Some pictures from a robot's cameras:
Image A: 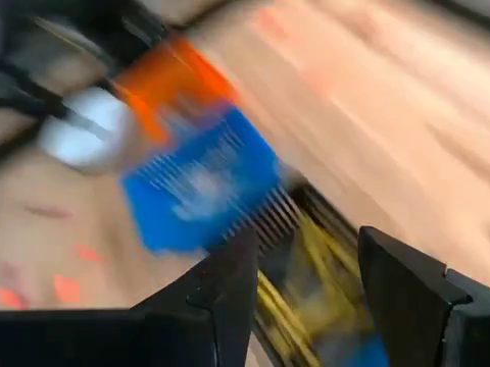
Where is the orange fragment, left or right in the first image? left
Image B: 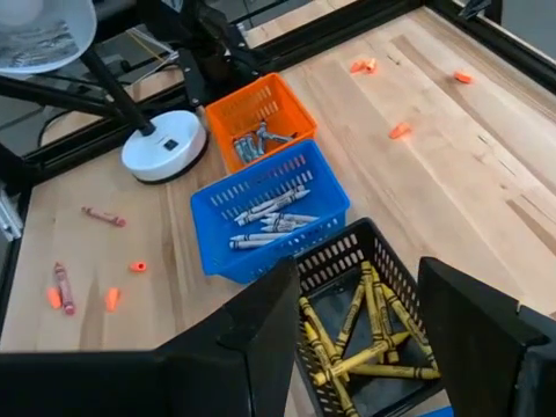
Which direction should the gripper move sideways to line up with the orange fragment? right
